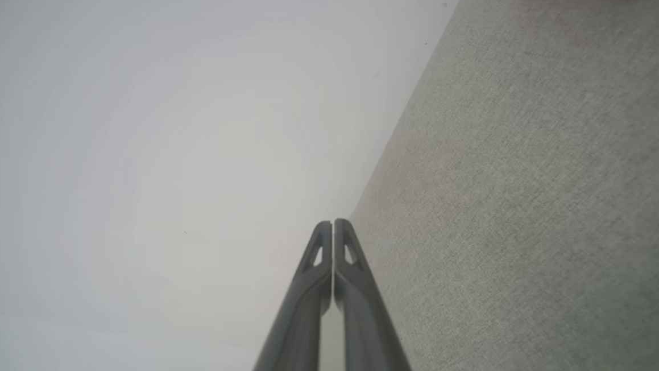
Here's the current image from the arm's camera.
Seen from the camera, which is farther off, the spot at pixel column 581, row 206 or the table @ column 533, row 202?
Answer:
The table @ column 533, row 202 is the more distant one.
Of the spot at pixel column 422, row 285 and the spot at pixel column 563, row 211, which one is farther from the camera?
Answer:
The spot at pixel column 422, row 285 is the farther one.
How far back from the lens is the spot at pixel column 634, row 86?
Answer:
Around 4.8 in.
what is distance between the table @ column 533, row 202 and the spot at pixel column 422, row 285
Answer:
About 4.3 in.
Tell me the distance from the viewpoint to the spot at pixel column 324, row 61.
Answer:
The depth is 18.5 in.
distance camera the spot at pixel column 638, row 203
Answer:
The spot at pixel column 638, row 203 sits about 4.5 in away.
Is the spot at pixel column 517, row 353 in excess of 2 in from the lens? Yes or no?
Answer:
Yes
